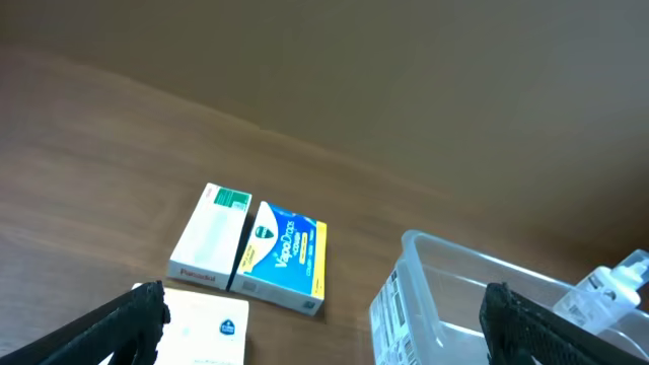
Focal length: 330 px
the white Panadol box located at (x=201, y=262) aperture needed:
5 centimeters
